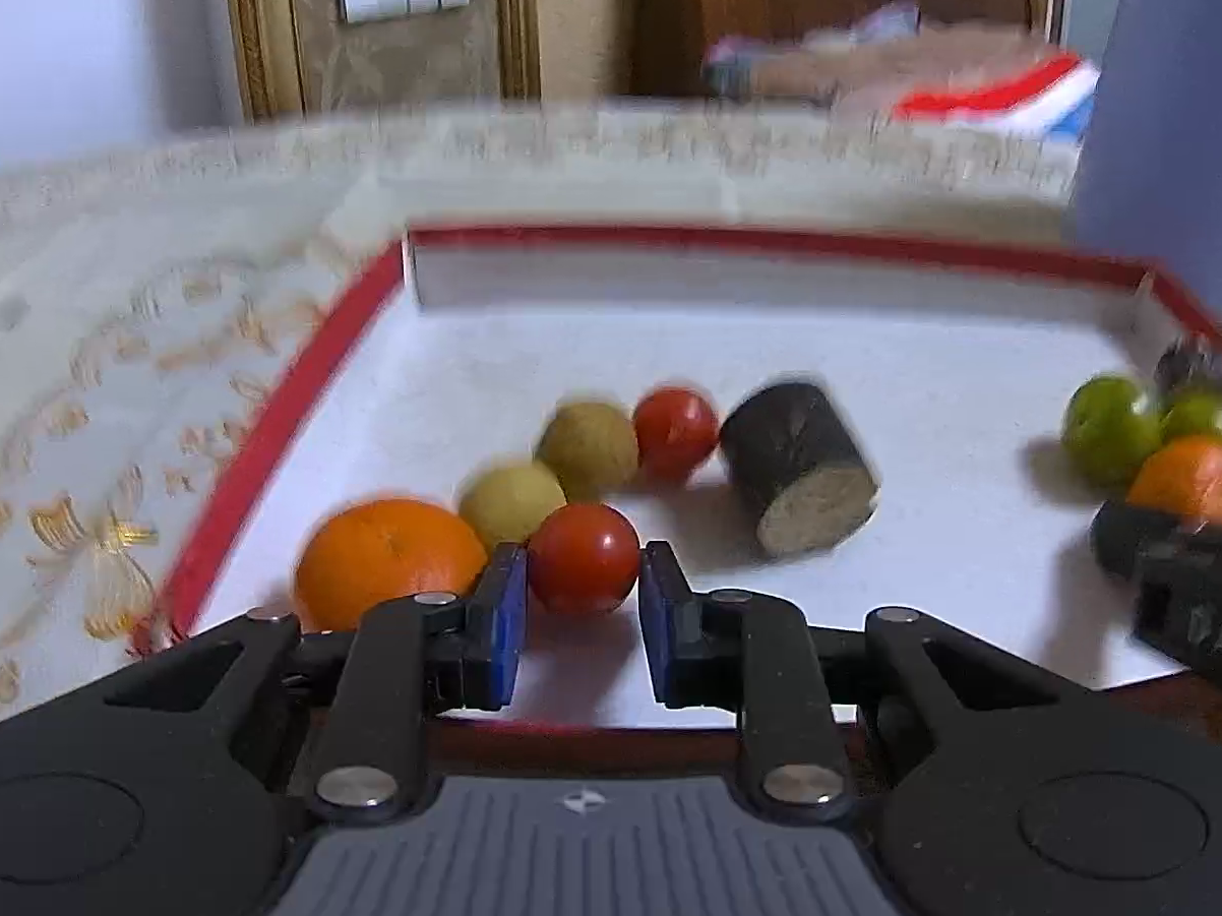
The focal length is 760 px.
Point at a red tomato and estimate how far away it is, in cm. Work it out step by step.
Pixel: (585, 558)
Endpoints: (578, 503), (589, 616)
Size in pixels = sqrt((589 - 578)^2 + (616 - 503)^2) = 114 px
Actual size: about 2.4 cm
Distance from the camera = focal length * actual size / size in pixels = 760 * 2.4 / 114 = 16.0 cm
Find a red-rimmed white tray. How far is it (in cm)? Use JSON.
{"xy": [285, 416], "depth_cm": 19.8}
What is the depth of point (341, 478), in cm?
21.5
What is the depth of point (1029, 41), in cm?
153.6
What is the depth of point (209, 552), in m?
0.156
